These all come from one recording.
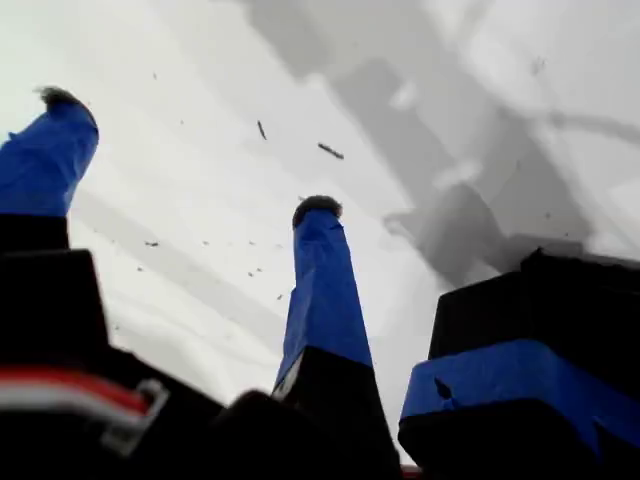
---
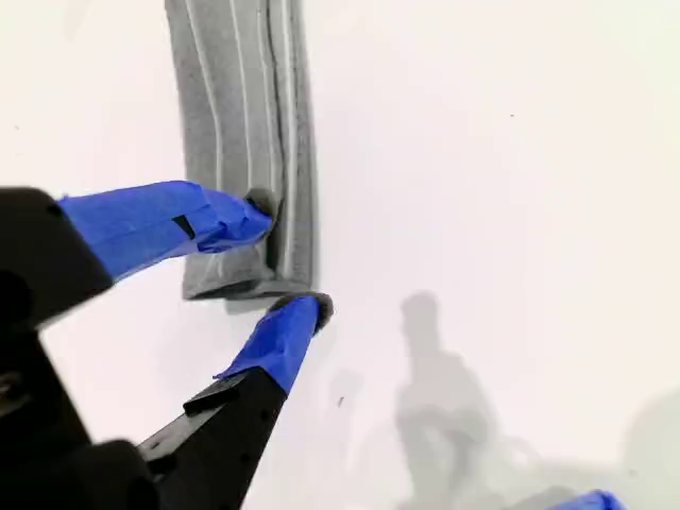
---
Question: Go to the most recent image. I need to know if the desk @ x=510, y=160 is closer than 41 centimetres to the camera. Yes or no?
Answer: Yes.

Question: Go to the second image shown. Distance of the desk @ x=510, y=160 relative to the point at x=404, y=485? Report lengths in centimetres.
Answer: Approximately 14.6 centimetres.

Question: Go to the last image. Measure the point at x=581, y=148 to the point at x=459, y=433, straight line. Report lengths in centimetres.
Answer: Approximately 12.4 centimetres.

